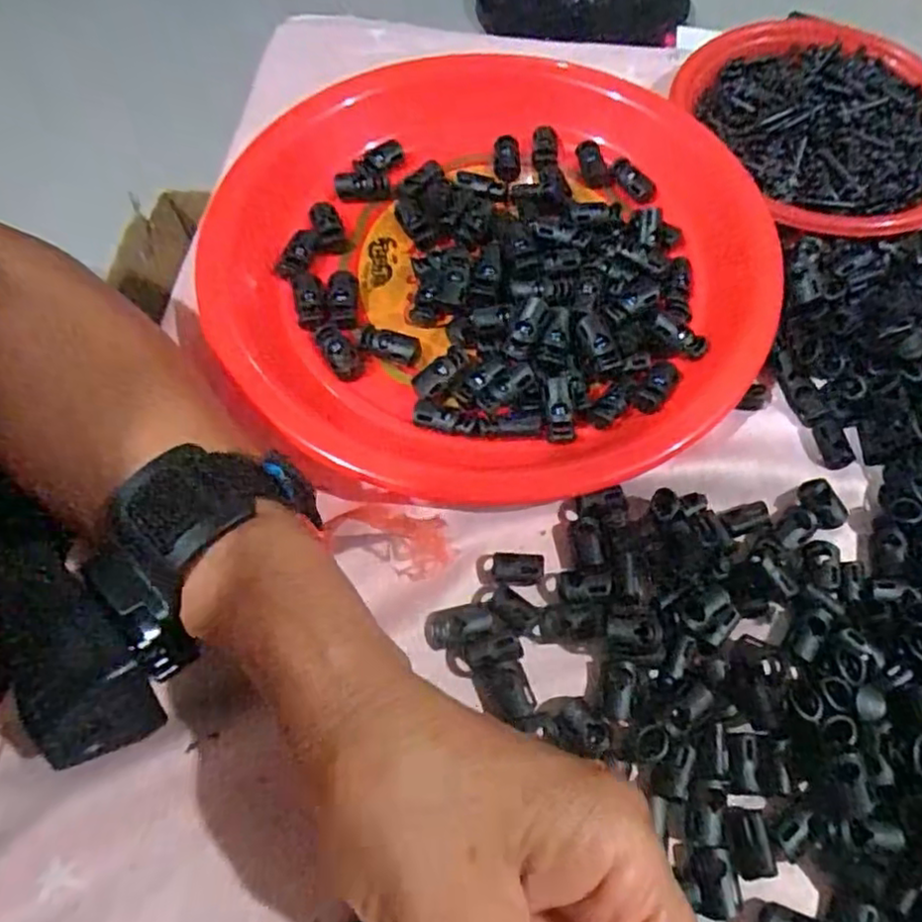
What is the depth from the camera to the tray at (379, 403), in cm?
31.1
